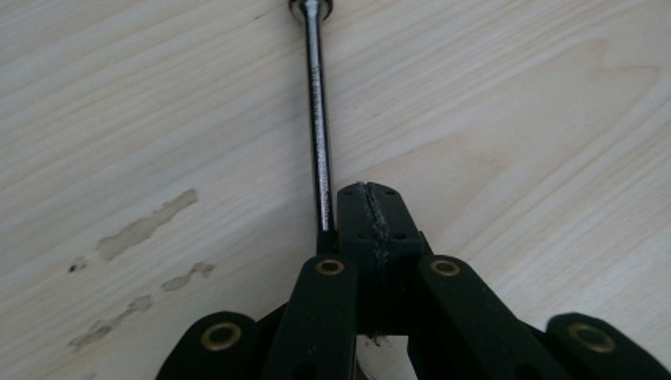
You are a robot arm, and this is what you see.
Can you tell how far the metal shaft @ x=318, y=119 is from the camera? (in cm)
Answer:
11.1 cm
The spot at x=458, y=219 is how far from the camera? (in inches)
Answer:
4.8 in
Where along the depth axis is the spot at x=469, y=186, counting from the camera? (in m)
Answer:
0.124 m
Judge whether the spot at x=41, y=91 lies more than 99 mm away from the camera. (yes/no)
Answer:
yes
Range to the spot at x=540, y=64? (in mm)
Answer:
136 mm
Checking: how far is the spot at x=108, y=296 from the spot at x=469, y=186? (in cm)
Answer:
13.1 cm
